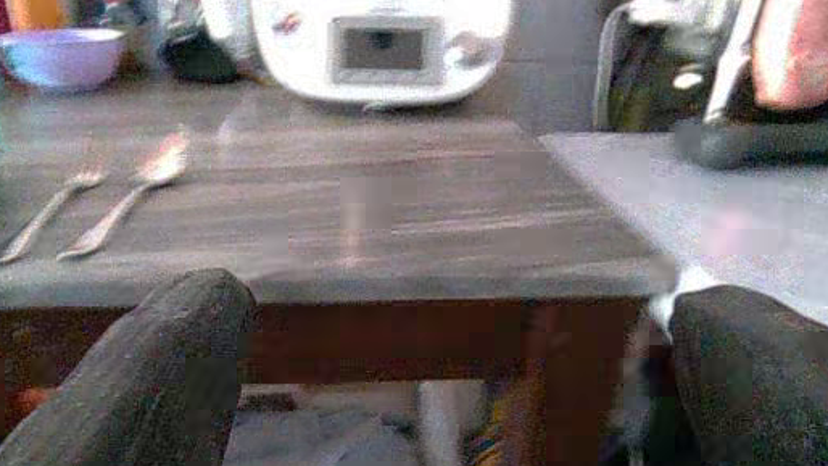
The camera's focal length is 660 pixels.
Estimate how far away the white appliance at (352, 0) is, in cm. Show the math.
Real span ≈ 28.9 cm
Edges: (252, 0), (511, 0)
Span in the image = 511 - 252 = 259 px
Depth = focal length * real span / span in the image = 660 * 28.9 / 259 = 73.6 cm
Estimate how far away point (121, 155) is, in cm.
54.3
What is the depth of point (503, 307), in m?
0.412
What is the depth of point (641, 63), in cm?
85.5
